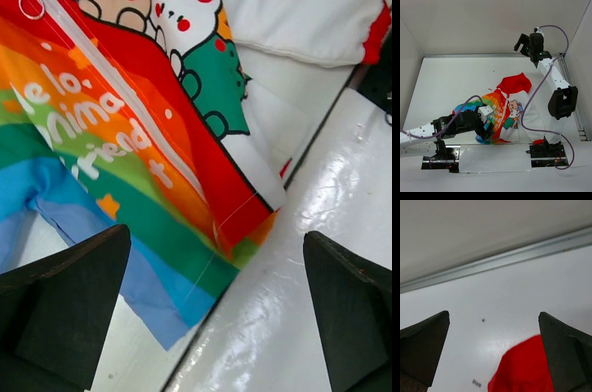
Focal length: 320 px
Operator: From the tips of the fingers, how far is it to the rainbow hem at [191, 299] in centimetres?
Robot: 14.7 centimeters away.
